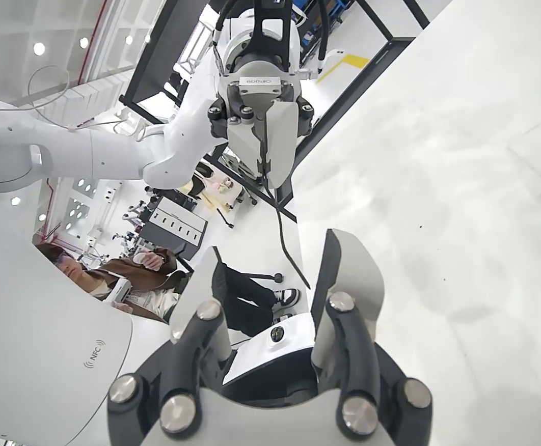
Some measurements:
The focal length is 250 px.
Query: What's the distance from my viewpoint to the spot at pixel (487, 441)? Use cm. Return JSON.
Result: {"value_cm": 11.7}
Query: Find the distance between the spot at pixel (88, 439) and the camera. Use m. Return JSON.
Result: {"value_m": 0.280}
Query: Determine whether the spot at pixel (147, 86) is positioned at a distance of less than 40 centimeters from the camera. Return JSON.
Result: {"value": false}
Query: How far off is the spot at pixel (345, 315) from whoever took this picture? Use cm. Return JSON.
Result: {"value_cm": 7.2}
